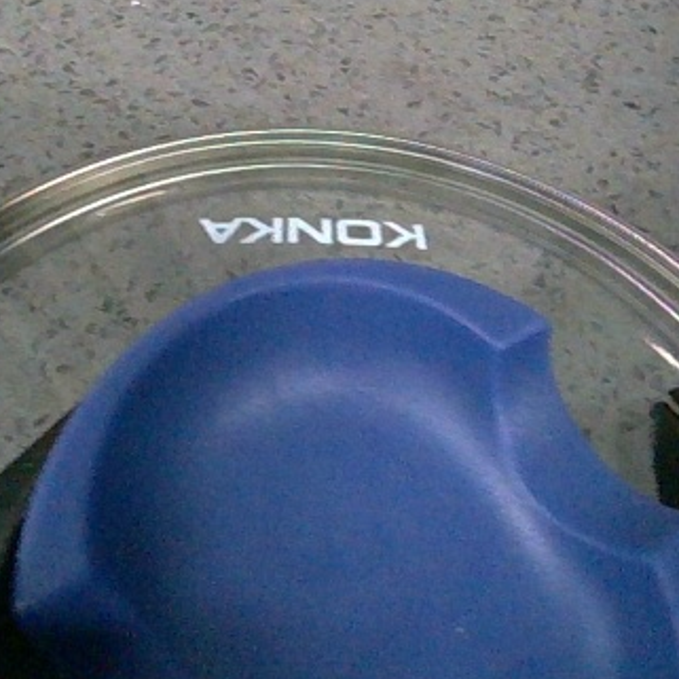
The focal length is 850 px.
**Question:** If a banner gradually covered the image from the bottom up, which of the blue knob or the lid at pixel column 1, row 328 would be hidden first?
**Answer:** the blue knob

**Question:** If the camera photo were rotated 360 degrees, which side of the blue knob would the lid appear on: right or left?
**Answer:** left

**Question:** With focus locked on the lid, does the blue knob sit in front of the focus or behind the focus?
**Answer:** in front of the focus

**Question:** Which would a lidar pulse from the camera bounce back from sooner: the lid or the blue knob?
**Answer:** the blue knob

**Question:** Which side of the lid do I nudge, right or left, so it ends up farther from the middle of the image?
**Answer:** right

